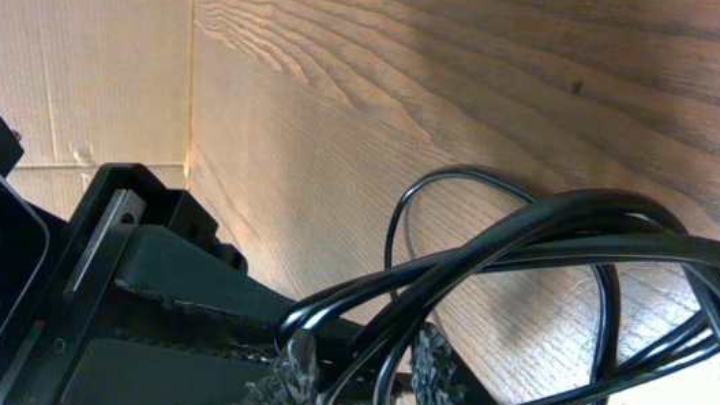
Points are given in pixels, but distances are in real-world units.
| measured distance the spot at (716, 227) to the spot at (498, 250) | 7.6cm |
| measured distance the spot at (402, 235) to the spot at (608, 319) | 12.1cm |
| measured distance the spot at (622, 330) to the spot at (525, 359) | 4.5cm |
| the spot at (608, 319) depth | 14.8cm |
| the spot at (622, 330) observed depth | 14.6cm |
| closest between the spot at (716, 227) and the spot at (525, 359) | the spot at (716, 227) |
